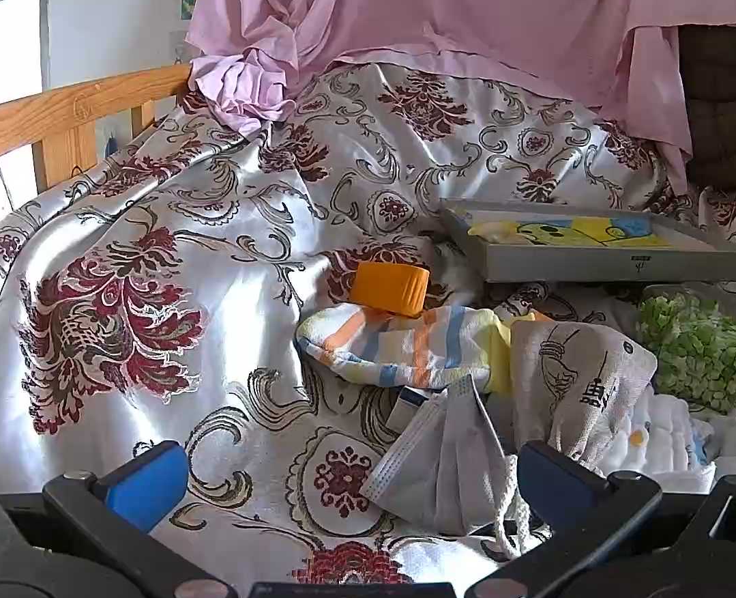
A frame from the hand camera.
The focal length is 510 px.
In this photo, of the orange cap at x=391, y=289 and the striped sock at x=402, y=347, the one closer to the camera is the striped sock.
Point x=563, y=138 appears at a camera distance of 0.77 m.
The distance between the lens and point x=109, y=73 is 1.25 m.
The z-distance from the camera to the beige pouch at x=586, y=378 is 0.30 m.
